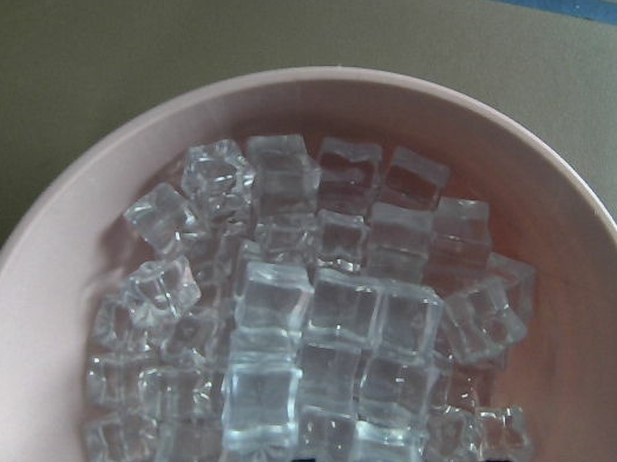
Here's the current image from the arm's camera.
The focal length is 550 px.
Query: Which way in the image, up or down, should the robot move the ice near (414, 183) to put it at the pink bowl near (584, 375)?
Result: down
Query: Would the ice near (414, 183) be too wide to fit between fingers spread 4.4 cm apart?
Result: No.
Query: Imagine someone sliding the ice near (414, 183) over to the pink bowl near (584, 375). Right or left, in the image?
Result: right
